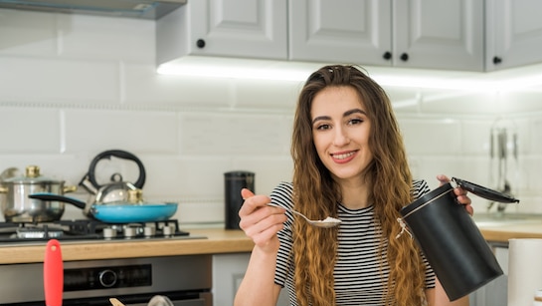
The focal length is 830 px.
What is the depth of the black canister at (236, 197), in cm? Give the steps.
Endpoints: (239, 170), (239, 229)
True span ≈ 22.4 cm
Span in pixels = 229 - 170 = 59 px
Distance = focal length * true span / span in pixels = 830 * 22.4 / 59 = 315.1 cm
